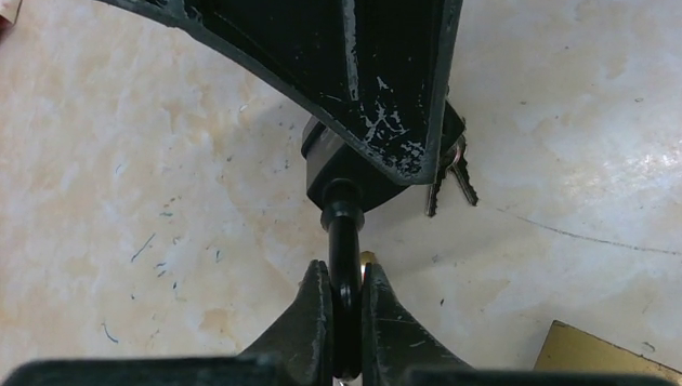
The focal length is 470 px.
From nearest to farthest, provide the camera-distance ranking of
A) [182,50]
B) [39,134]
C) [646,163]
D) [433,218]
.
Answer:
[646,163] < [433,218] < [182,50] < [39,134]

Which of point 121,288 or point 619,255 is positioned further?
point 121,288

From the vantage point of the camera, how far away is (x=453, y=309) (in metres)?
0.179

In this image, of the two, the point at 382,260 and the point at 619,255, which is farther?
the point at 382,260

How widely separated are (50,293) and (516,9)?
1.088 feet

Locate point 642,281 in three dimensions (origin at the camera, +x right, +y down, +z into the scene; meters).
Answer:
(0.100, 0.029, 0.150)

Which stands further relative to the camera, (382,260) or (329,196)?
(382,260)

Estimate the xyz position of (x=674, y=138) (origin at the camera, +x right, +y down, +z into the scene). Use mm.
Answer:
(114, -18, 156)

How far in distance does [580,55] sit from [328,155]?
4.22 inches

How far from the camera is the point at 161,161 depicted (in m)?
0.292

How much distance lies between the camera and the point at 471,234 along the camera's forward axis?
183 millimetres

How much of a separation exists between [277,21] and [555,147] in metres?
0.119

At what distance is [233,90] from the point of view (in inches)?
10.82

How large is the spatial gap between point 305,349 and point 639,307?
123 mm

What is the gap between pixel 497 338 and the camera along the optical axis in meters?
0.168

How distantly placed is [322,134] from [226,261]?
11.0 cm

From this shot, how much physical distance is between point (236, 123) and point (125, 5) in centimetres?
16.9

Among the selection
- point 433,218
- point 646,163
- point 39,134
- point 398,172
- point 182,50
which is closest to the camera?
point 398,172

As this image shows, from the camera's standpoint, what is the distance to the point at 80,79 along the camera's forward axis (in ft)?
1.208

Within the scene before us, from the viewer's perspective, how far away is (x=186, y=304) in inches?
9.88

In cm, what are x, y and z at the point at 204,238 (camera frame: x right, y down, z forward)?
(-7.5, 2.5, 25.7)

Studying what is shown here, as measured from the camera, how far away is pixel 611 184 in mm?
162

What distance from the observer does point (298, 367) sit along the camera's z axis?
7.4 centimetres
